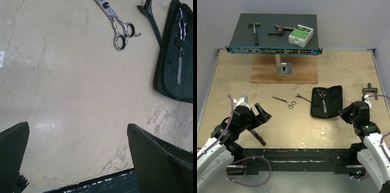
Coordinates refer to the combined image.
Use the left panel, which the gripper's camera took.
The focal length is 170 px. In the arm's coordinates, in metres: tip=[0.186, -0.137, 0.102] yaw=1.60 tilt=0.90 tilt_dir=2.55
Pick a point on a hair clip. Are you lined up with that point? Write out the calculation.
Hair clip: at (151, 20)
Going straight down, the gripper lands at: (36, 107)
Gap right in the picture ≈ 0.231 m
Gap up in the picture ≈ 0.147 m
Picture right, in the arm's axes = (cos(yaw), sin(yaw)) = (cos(1.60), sin(1.60)) = (-0.029, 1.000)
Picture up, in the arm's axes = (-sin(yaw), cos(yaw)) = (-1.000, -0.029)
Move = gap right * picture right + gap up * picture up = 0.231 * (-0.029, 1.000) + 0.147 * (-1.000, -0.029) = (-0.154, 0.227) m
Goal = tip + move = (0.186, -0.137) + (-0.154, 0.227) = (0.032, 0.090) m
Length of the move = sqrt((-0.154)^2 + 0.227^2) = 0.274 m
Lined up (within 0.02 m)? 0.274 >= 0.02, so no
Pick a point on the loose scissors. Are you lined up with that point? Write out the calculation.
Loose scissors: at (116, 30)
Going straight down, the gripper lands at: (36, 107)
Gap right in the picture ≈ 0.138 m
Gap up in the picture ≈ 0.114 m
Picture right, in the arm's axes = (cos(yaw), sin(yaw)) = (cos(1.60), sin(1.60)) = (-0.029, 1.000)
Picture up, in the arm's axes = (-sin(yaw), cos(yaw)) = (-1.000, -0.029)
Move = gap right * picture right + gap up * picture up = 0.138 * (-0.029, 1.000) + 0.114 * (-1.000, -0.029) = (-0.118, 0.135) m
Goal = tip + move = (0.186, -0.137) + (-0.118, 0.135) = (0.068, -0.002) m
Length of the move = sqrt((-0.118)^2 + 0.135^2) = 0.179 m
Lined up (within 0.02 m)? 0.179 >= 0.02, so no
